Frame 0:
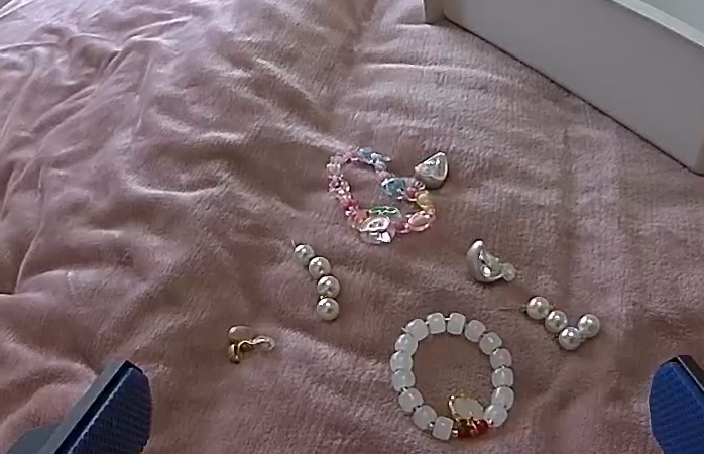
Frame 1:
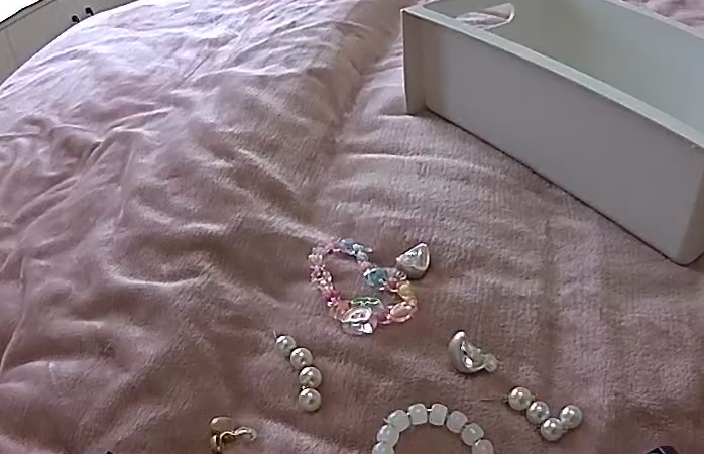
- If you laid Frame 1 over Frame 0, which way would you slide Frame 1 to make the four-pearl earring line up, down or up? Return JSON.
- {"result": "up"}
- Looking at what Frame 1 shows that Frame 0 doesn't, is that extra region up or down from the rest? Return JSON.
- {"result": "up"}
